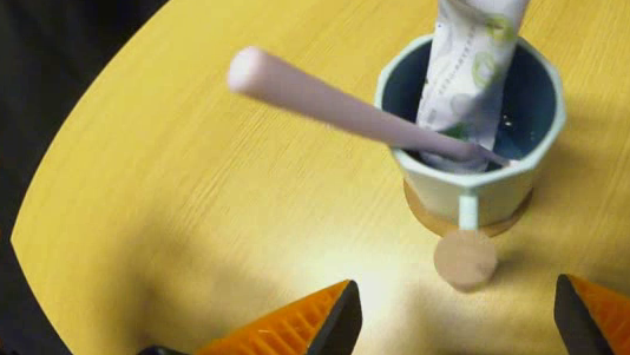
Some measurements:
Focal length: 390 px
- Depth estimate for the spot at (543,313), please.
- 20.1 cm
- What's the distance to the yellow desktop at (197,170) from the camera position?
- 37.7 cm
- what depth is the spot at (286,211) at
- 30.8 cm
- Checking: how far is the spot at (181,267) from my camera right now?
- 34.3 cm
